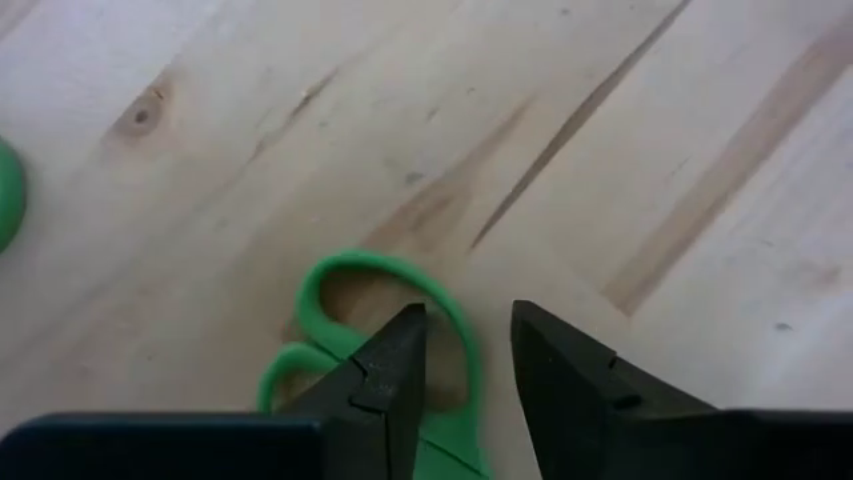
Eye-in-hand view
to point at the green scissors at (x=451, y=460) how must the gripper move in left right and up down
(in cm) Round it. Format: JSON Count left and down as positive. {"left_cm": 0, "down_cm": 4}
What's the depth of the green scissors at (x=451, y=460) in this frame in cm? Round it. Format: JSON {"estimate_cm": 11}
